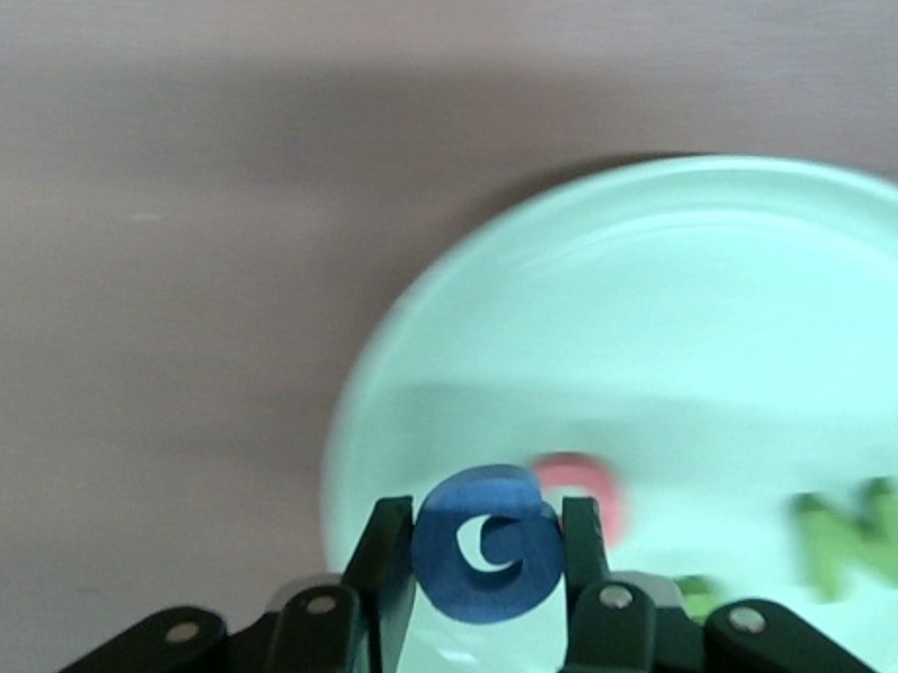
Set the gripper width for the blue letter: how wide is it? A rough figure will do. 3 centimetres
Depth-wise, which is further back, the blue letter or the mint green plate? the mint green plate
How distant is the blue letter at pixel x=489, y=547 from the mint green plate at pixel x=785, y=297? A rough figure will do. 10 centimetres
